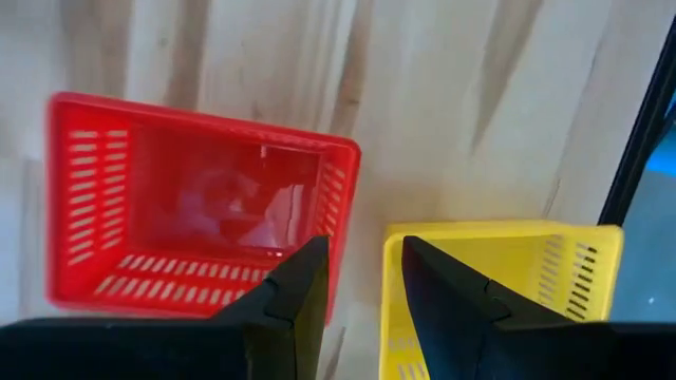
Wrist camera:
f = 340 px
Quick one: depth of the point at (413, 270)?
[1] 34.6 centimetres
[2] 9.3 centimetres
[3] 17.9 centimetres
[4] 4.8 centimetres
2
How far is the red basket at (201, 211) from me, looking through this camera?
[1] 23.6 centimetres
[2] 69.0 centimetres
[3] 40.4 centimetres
1
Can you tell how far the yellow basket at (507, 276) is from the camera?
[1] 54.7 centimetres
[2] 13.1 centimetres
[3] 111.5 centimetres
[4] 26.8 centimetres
4
